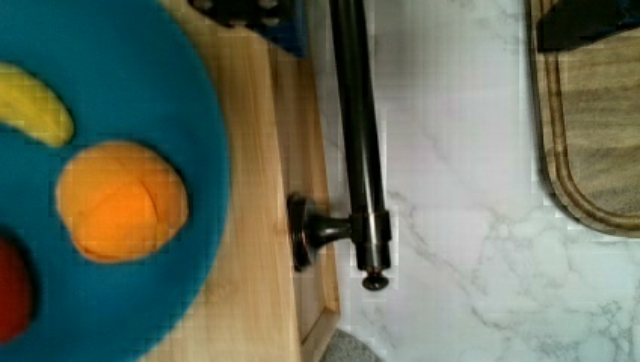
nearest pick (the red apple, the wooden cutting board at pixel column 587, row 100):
the red apple
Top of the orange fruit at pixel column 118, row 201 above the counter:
19.2 centimetres
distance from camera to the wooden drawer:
25.6 centimetres
